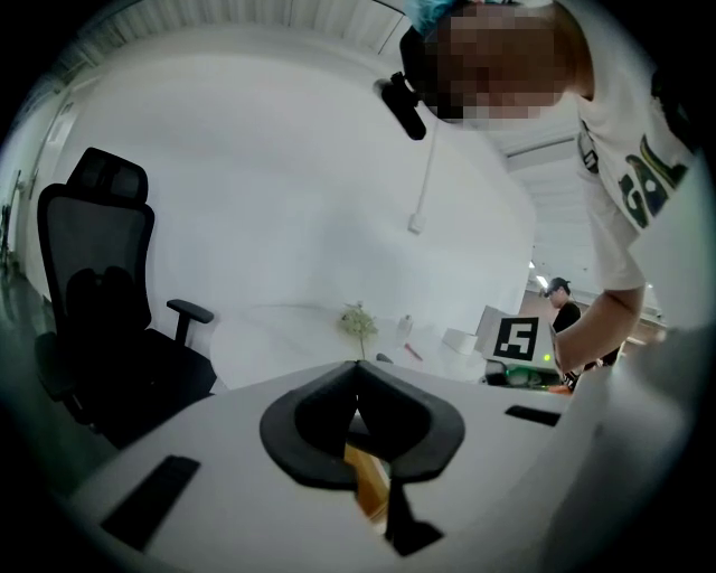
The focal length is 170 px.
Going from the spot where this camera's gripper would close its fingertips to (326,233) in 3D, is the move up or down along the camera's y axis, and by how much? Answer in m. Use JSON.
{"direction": "up", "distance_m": 0.290}

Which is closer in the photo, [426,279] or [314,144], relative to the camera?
[314,144]

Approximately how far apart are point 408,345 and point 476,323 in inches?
41.26

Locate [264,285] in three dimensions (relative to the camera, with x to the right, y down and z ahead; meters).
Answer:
(-0.414, 0.010, 0.712)

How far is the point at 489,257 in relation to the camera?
1.200 meters

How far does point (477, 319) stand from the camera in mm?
1283

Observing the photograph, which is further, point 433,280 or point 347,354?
point 433,280

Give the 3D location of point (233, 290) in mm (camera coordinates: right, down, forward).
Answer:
(-556, 30, 667)

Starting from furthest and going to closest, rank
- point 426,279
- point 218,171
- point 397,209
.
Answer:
point 426,279, point 397,209, point 218,171

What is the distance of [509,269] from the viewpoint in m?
1.356

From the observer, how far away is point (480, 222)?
1093 mm

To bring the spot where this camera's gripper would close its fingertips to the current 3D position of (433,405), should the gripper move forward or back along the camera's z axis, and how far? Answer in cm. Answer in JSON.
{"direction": "back", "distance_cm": 5.2}

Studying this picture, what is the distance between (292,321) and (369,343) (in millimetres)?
287

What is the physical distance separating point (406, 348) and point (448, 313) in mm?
678

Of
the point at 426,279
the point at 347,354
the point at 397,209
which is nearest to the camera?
the point at 347,354

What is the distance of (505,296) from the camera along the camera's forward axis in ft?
4.611

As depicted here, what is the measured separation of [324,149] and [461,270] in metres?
1.145

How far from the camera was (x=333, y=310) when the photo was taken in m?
0.831

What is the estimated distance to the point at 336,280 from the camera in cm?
81.8

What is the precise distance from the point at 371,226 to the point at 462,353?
797 millimetres

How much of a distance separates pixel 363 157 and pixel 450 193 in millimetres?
627

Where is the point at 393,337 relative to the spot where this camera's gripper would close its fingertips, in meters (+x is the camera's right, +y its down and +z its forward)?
(0.156, 0.182, 0.599)

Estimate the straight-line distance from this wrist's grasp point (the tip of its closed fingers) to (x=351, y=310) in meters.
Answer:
0.585

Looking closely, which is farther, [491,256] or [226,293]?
[491,256]

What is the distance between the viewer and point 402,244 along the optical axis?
0.901m

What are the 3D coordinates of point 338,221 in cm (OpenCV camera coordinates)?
(-8.2, -29.9, 77.0)

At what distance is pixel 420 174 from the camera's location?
0.861 m
